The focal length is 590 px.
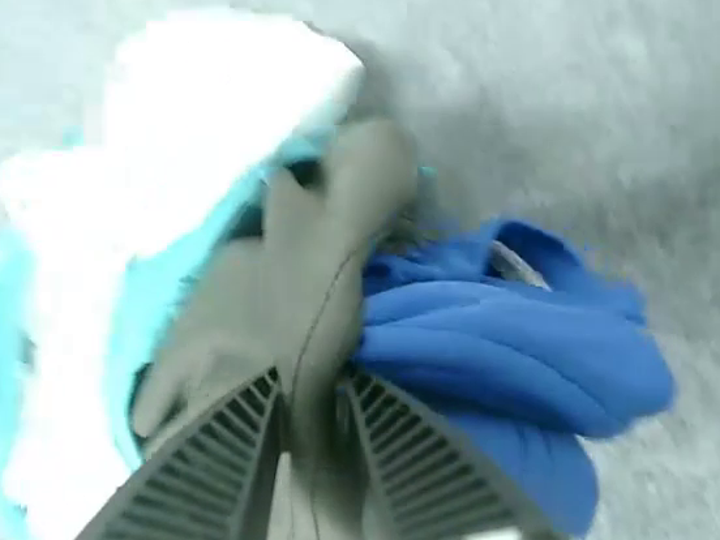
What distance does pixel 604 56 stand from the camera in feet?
0.864

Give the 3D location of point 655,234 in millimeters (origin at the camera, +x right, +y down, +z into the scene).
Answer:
(122, -15, 247)

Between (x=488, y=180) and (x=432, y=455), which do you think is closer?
(x=432, y=455)

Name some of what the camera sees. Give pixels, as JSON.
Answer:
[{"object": "grey shirt", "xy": [330, 258]}]

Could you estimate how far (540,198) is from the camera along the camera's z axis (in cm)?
26.7

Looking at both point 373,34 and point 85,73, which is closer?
point 373,34

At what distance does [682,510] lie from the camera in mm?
230

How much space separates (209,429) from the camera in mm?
103

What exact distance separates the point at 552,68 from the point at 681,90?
55mm

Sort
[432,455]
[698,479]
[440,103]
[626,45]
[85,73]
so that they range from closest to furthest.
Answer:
[432,455]
[698,479]
[626,45]
[440,103]
[85,73]

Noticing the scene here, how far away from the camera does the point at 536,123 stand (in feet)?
0.894

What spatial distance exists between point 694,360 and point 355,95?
0.198 meters

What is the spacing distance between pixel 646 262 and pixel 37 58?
16.64 inches

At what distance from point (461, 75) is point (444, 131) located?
0.028 m

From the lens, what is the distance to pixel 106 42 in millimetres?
396

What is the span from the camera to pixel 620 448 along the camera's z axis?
0.795 feet

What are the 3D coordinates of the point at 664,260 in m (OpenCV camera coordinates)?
(0.125, -0.004, 0.244)

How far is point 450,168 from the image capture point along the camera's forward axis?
28.7 centimetres
